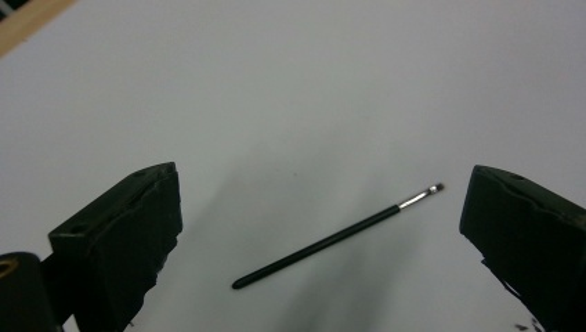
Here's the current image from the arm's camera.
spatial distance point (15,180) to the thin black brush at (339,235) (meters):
0.26
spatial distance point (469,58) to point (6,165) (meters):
0.39
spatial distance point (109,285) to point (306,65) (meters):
0.24
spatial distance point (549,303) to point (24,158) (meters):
0.33
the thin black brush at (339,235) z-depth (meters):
0.19
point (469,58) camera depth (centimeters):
25
